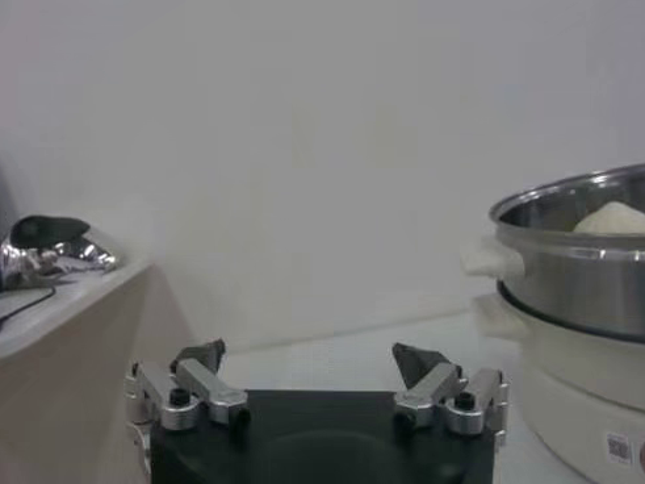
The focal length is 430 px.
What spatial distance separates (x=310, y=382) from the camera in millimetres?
628

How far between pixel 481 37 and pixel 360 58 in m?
0.179

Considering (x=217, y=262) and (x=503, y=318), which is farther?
(x=217, y=262)

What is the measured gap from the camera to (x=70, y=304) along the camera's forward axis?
1.649ft

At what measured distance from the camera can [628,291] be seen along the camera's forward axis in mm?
280

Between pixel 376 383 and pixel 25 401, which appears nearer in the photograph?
pixel 376 383

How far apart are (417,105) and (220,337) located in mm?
515

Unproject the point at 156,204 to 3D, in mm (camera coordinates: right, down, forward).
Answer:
(-285, -64, 723)

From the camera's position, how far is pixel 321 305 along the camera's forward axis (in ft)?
2.468

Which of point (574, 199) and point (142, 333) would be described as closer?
point (574, 199)

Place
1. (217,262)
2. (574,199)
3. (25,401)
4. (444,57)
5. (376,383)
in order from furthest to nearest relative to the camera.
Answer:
(25,401) > (217,262) > (444,57) > (376,383) > (574,199)

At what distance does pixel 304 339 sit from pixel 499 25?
1.911ft

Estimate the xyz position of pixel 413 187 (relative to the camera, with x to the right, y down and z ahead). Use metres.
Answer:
(0.144, -0.087, 0.705)

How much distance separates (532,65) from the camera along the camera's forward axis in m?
0.660

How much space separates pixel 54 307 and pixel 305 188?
39.9cm

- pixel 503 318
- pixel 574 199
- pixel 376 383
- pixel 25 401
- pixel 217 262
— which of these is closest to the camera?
pixel 503 318

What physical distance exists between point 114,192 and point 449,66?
1.904ft

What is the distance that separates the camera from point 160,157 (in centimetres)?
70.6

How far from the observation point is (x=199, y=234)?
73.2cm

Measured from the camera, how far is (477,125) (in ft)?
2.238

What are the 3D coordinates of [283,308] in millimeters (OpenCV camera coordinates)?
(-71, 116, 756)

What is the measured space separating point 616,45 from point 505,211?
0.409 m

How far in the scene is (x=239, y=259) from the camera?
0.740m
